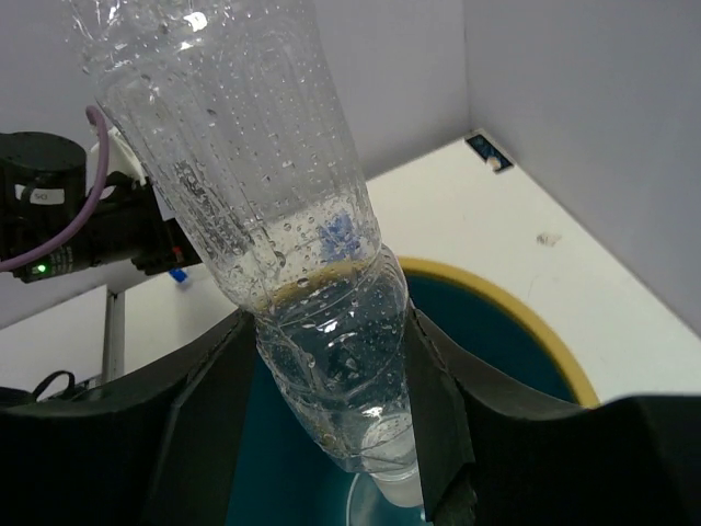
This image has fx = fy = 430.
**Question:** Guess how far the surface at 618,275 is from the lens. Measure in cm. Return JSON.
**Answer:** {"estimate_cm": 53.9}

**Question:** In this image, is the surface at 372,126 over 150 cm away from the camera? Return JSON.
**Answer:** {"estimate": false}

**Question:** So how far is the surface at 618,275 from the surface at 432,50 in cm? Return JSON.
**Answer:** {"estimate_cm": 43.3}

**Question:** The surface at 432,50 is how far from the camera in cm? Return JSON.
**Answer:** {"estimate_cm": 67.4}

**Question:** the surface at 516,79 vs the surface at 482,316, which is further away
Return JSON.
**Answer:** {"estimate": "surface at 516,79"}

**Question:** How far back from the lens is the surface at 382,396 in cm? Return JSON.
**Answer:** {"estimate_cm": 16.0}

